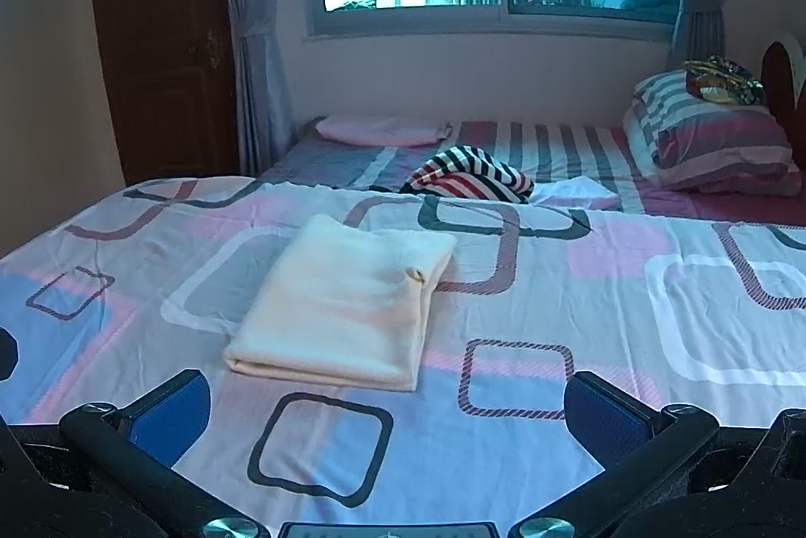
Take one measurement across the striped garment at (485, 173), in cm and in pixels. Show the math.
True size ≈ 28.4 cm
Edge pixels: (418, 168), (529, 177)
Size in the image = √((529 − 418)² + (177 − 168)²) = 111 px
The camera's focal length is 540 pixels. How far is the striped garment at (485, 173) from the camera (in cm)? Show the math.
Distance = focal length × true size / size in the image = 540 × 28.4 / 111 = 138.2 cm
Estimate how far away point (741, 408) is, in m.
0.396
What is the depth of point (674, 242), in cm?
66.4
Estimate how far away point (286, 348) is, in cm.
48.8
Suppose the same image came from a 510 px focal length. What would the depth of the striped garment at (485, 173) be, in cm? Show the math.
Distance = focal length × true size / size in the image = 510 × 28.4 / 111 = 130.5 cm
